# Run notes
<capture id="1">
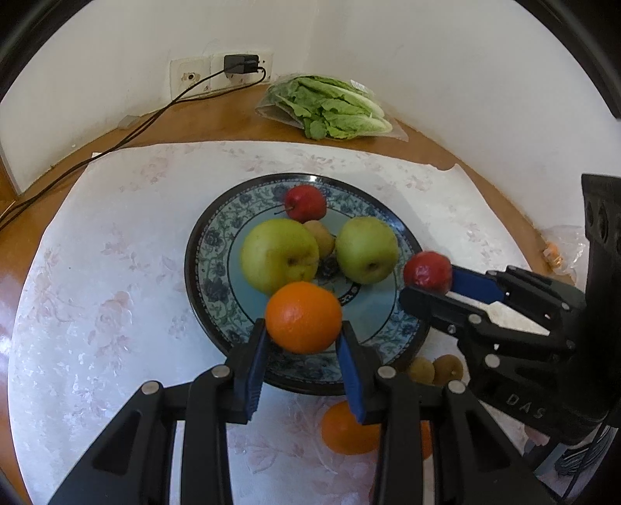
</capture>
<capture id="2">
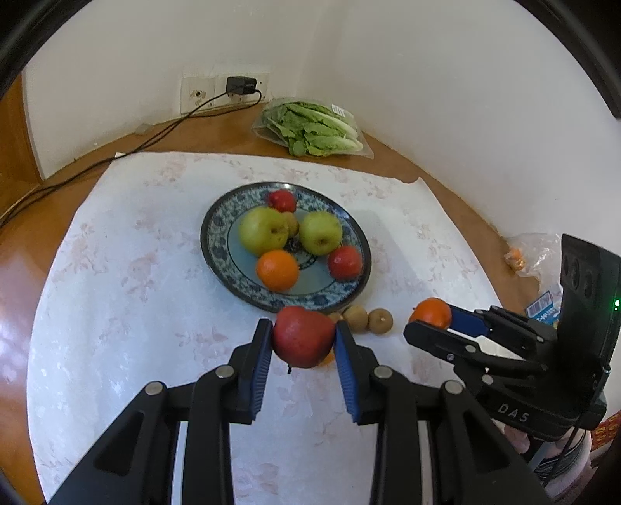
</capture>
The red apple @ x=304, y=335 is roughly 29 mm across.
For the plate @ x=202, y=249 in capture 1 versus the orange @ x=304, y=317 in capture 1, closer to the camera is the orange.
